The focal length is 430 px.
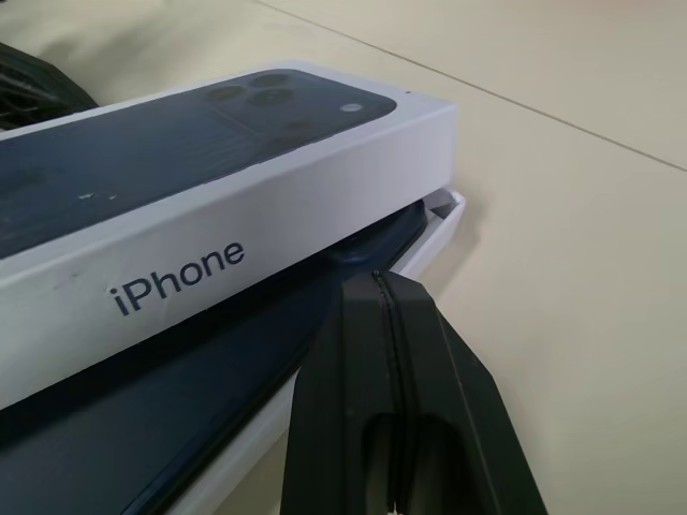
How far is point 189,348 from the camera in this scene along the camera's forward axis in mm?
100

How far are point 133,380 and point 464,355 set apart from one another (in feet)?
0.238

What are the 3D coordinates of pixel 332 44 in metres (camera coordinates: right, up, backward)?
(-0.004, 0.140, -0.276)

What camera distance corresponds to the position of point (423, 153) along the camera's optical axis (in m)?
0.128

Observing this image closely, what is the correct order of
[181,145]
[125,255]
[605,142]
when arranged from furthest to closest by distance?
[605,142] > [181,145] > [125,255]

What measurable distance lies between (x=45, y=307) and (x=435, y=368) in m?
0.073

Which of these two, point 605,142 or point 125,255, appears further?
point 605,142

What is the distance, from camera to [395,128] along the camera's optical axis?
117mm

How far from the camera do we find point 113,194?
0.317 feet

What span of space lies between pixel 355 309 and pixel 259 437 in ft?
0.138

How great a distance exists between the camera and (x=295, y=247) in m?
0.110

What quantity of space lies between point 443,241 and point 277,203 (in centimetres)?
7.1

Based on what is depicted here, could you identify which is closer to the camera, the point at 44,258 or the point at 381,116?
the point at 44,258

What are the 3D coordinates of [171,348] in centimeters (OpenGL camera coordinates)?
(-4.0, -2.2, -10.0)

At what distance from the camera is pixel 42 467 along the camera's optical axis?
0.084 metres

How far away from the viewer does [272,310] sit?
10.8 centimetres

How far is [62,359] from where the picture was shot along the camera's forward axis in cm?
8.7

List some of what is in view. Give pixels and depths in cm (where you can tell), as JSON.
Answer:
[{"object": "white box", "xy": [434, 232], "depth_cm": 14.0}, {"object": "phone", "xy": [214, 387]}]
